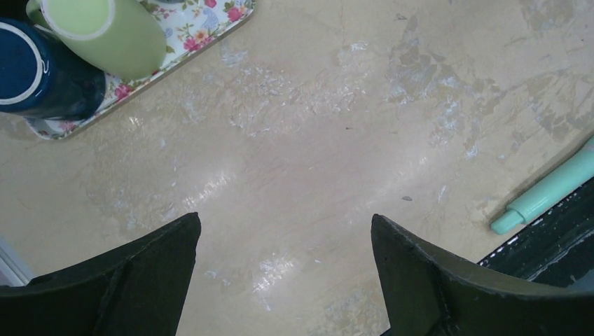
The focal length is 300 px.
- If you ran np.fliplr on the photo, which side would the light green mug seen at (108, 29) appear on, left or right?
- Right.
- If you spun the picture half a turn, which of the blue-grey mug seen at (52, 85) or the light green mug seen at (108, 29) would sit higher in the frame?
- The blue-grey mug.
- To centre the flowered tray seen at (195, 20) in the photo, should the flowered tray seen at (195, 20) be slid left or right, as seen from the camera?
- Right.
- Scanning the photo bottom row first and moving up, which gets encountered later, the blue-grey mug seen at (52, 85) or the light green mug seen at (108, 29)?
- The light green mug.
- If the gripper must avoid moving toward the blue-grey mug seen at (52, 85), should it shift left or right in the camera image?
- Right.
